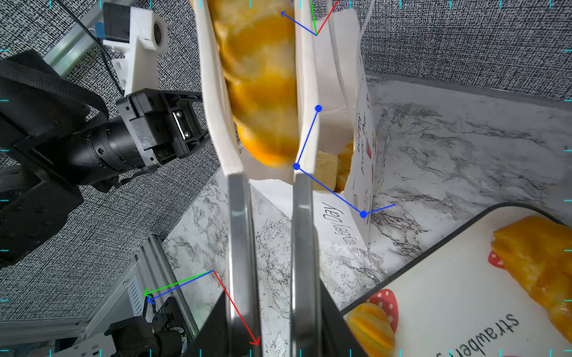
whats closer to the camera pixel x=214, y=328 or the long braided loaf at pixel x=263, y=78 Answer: Pixel x=214, y=328.
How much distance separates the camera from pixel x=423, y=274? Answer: Approx. 12.1in.
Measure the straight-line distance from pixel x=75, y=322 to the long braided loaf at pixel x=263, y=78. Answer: Approx. 33.9in.
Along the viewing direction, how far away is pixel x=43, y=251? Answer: Approx. 18.4in.
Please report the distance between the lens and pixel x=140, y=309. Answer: Approx. 20.3in.
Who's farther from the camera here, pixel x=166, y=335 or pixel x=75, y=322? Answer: Pixel x=75, y=322.
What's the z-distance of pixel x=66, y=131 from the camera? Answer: Approx. 7.4in.
